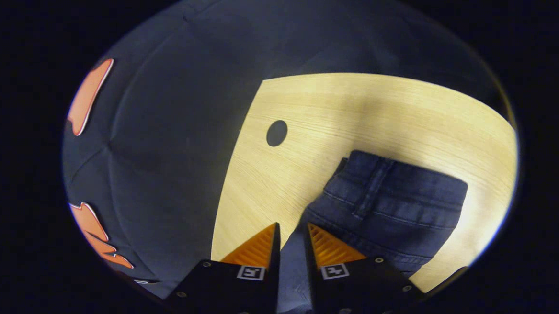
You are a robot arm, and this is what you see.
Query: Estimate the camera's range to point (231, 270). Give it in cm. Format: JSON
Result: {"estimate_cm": 6}
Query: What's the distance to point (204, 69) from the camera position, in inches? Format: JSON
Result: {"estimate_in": 10}
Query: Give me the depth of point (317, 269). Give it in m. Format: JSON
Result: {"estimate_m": 0.06}
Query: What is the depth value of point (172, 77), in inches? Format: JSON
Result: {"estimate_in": 9}
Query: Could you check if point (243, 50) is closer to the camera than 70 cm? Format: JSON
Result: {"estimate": true}
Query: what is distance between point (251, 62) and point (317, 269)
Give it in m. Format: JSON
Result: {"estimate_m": 0.43}
